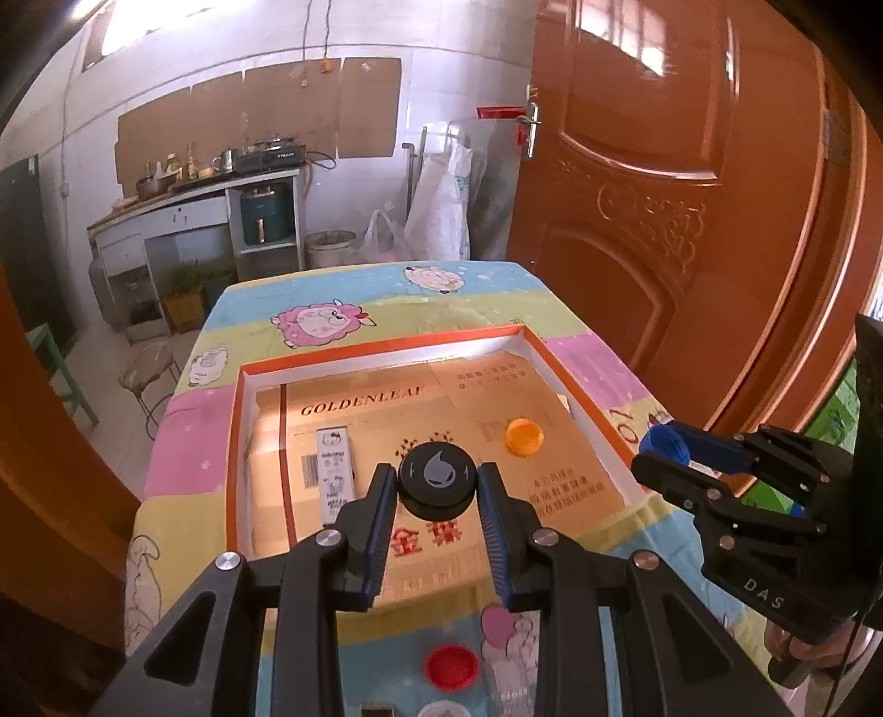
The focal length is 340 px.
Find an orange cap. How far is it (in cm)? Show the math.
Pixel: (525, 437)
Endpoints: (524, 417), (524, 457)
Size in pixels = 457 - 417 = 40 px
Real size ≈ 3.3 cm
Distance = focal length * real size / size in pixels = 340 * 3.3 / 40 = 28.1 cm
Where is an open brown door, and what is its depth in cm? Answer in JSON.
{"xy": [689, 193], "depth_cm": 40.3}
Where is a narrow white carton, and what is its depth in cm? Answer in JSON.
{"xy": [332, 475], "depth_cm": 22.1}
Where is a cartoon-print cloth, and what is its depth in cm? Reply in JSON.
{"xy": [182, 441], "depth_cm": 24.0}
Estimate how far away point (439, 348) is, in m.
0.34
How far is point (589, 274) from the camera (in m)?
0.73
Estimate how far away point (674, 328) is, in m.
0.53
